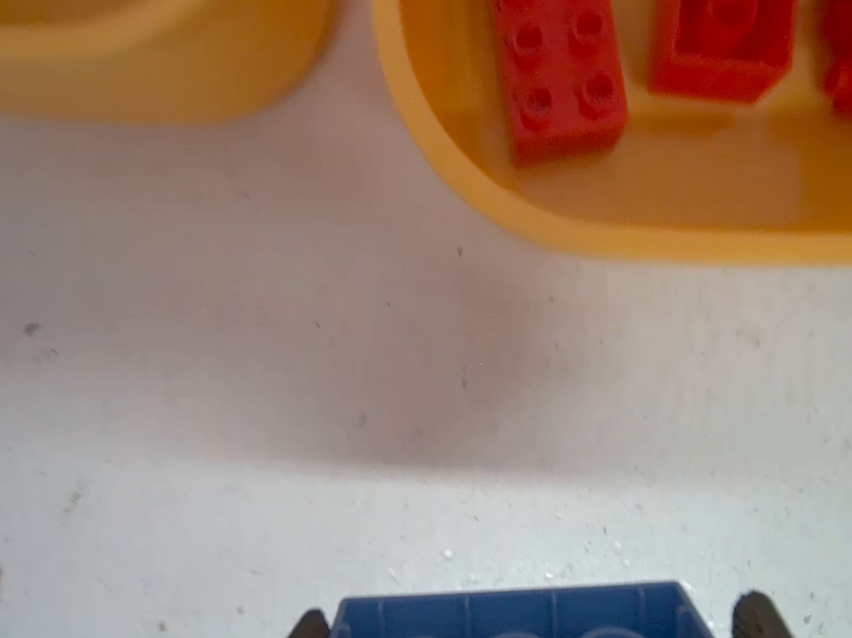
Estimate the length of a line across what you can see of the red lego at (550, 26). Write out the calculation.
Real size ≈ 3.0 cm
Edge pixels: (497, 35), (612, 16)
Apparent size = √((612 − 497)² + (35 − 16)²) = 117 px
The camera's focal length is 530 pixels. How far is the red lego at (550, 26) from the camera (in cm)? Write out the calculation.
Distance from the camera = focal length × real size / apparent size = 530 × 3.0 / 117 = 13.6 cm
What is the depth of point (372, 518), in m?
0.167
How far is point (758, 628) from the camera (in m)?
0.081
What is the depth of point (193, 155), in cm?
17.1
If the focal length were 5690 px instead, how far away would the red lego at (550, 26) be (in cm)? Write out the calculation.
Distance from the camera = focal length × real size / apparent size = 5690 × 3.0 / 117 = 145.9 cm
